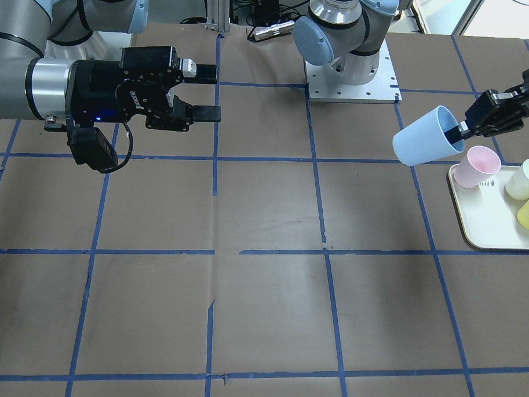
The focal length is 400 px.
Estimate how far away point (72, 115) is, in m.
0.465
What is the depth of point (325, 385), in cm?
73.8
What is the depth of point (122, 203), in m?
0.901
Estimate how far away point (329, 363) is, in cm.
75.2
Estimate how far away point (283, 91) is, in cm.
108.7
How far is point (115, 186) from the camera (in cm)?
91.9
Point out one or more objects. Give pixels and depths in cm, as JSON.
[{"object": "pink cup", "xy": [480, 163], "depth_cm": 94.3}, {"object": "cream plastic tray", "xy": [487, 214], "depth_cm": 92.7}, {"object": "cream white cup", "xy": [524, 181], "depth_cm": 89.4}]
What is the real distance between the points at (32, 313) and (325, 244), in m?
0.602
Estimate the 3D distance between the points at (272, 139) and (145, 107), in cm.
52.8
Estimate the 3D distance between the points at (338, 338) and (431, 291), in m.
0.224
